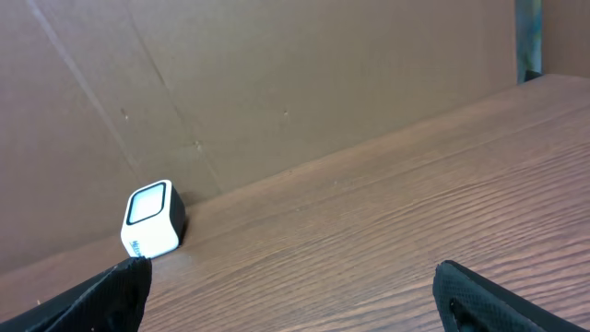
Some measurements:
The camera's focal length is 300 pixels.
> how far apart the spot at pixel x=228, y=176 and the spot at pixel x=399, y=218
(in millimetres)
389 millimetres
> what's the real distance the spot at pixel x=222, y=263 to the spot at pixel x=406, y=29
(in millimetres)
534 millimetres
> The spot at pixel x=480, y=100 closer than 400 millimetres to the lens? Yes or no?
No
